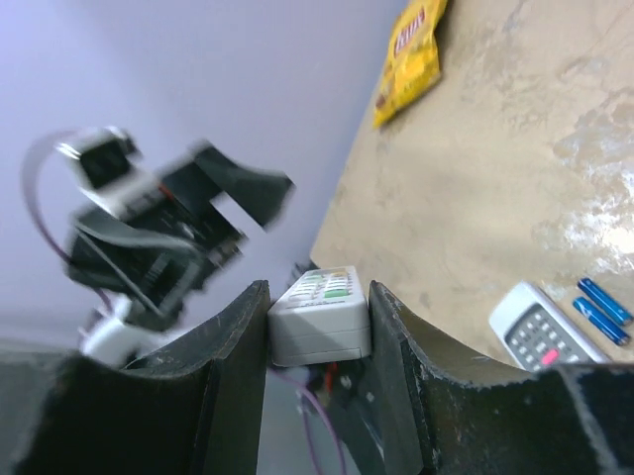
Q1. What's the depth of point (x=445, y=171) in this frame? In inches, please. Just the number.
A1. 19.8

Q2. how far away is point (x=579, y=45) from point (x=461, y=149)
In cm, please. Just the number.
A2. 15.6

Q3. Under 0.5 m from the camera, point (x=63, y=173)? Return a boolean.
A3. false

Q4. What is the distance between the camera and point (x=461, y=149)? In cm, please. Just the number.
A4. 48.6

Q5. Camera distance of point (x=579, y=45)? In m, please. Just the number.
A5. 0.371

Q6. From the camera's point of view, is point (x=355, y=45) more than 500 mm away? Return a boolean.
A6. true

